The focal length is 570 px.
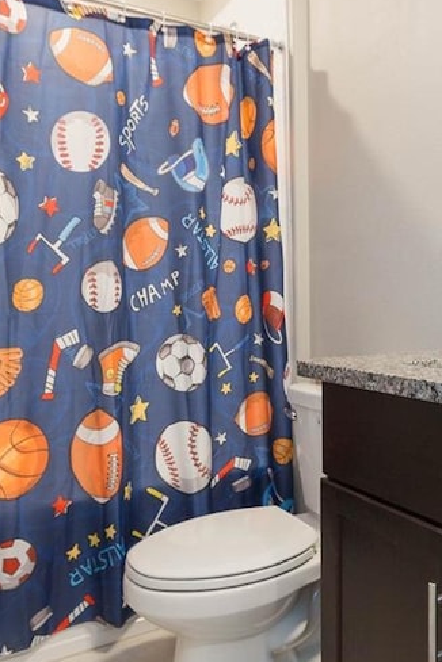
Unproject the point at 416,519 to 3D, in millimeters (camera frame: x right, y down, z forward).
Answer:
(275, 261, 783)

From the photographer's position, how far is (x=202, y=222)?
5.71ft

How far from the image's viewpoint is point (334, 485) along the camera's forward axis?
0.95 meters

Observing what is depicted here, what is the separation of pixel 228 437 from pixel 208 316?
0.39 meters

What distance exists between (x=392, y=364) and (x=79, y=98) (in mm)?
1191

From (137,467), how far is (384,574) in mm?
982

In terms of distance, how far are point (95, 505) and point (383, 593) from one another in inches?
39.8

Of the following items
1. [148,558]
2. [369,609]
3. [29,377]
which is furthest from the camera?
[29,377]

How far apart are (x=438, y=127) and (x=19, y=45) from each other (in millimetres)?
1127

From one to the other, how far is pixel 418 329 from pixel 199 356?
2.15ft

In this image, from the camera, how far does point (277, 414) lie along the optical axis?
1.86m

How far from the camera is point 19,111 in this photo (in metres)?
1.54

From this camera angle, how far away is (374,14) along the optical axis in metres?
1.56

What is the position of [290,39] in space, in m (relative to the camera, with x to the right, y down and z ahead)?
(0.24, -0.99, 1.86)

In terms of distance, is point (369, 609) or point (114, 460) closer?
point (369, 609)

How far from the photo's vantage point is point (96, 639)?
1.72 meters

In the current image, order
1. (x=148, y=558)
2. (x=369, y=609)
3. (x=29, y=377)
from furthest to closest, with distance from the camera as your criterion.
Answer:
1. (x=29, y=377)
2. (x=148, y=558)
3. (x=369, y=609)

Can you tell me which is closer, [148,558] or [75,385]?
[148,558]

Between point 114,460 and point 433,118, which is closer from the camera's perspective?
point 433,118

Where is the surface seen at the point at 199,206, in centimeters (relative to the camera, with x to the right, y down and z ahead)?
(-6, -39, 174)

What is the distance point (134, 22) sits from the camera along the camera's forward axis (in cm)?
166

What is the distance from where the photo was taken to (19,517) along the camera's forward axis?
1.59 m

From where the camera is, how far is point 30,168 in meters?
1.56
